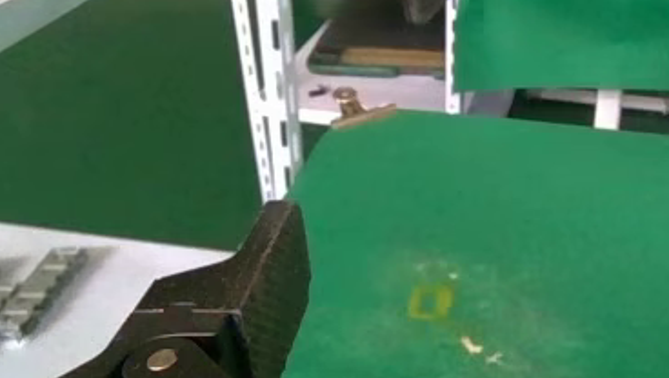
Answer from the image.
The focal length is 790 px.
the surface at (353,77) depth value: 1797 mm
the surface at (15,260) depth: 834 mm
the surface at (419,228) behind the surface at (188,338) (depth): 545 mm
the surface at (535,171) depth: 724 mm
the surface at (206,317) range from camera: 124 mm
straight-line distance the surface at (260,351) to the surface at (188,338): 15 mm
